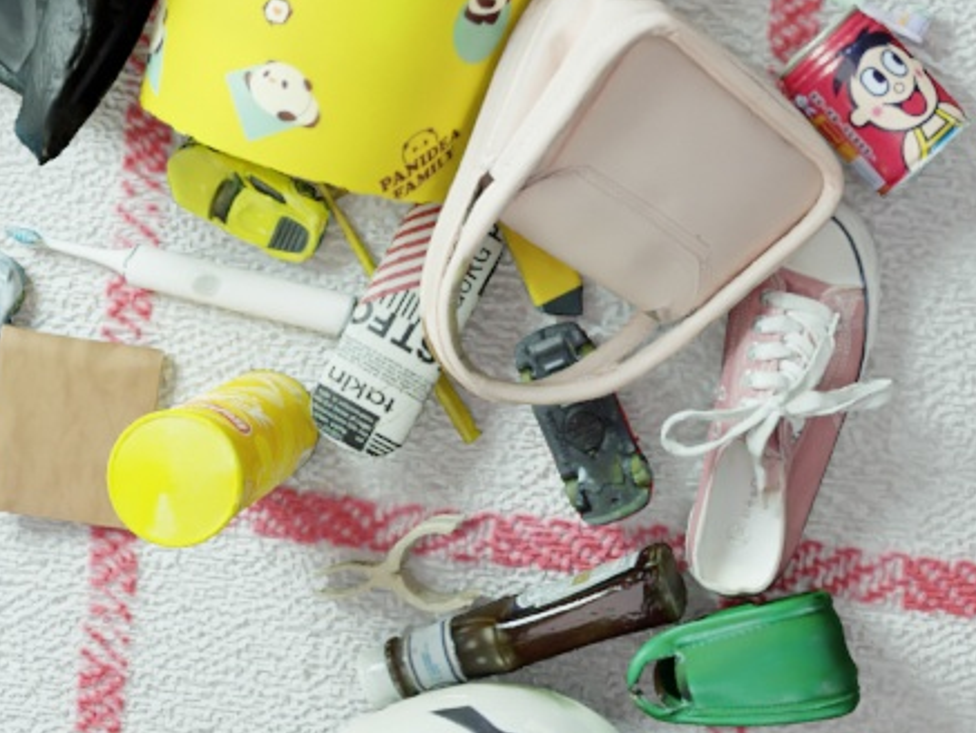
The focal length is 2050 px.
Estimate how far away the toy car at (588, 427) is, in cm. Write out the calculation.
Edges: (547, 324), (624, 519)
Actual size parallel to the image plane ~ 12.3 cm
Size in the image = sqrt((624 - 547)**2 + (519 - 324)**2) = 210 px
Distance = focal length * actual size / size in the image = 2050 * 12.3 / 210 = 120.1 cm
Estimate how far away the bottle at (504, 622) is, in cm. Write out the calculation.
Edges: (365, 682), (687, 576)
Actual size parallel to the image plane ~ 19.7 cm
Size in the image = sqrt((687 - 365)**2 + (682 - 576)**2) = 339 px
Distance = focal length * actual size / size in the image = 2050 * 19.7 / 339 = 119.1 cm
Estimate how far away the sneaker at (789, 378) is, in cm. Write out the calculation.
Edges: (871, 244), (686, 562)
Actual size parallel to the image plane ~ 20.7 cm
Size in the image = sqrt((871 - 686)**2 + (562 - 244)**2) = 368 px
Distance = focal length * actual size / size in the image = 2050 * 20.7 / 368 = 115.3 cm
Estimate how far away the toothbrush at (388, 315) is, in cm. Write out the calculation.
Edges: (324, 191), (471, 442)
Actual size parallel to the image plane ~ 17.4 cm
Size in the image = sqrt((471 - 324)**2 + (442 - 191)**2) = 291 px
Distance = focal length * actual size / size in the image = 2050 * 17.4 / 291 = 122.6 cm
